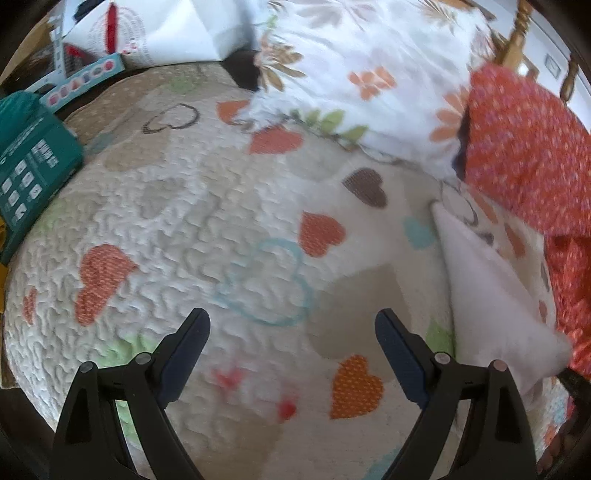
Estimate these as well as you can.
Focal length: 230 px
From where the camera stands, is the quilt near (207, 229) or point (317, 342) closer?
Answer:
Point (317, 342).
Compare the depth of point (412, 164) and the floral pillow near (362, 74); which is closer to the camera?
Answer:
The floral pillow near (362, 74).
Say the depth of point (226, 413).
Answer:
13.7 centimeters.
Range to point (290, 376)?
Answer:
16.6 centimeters.
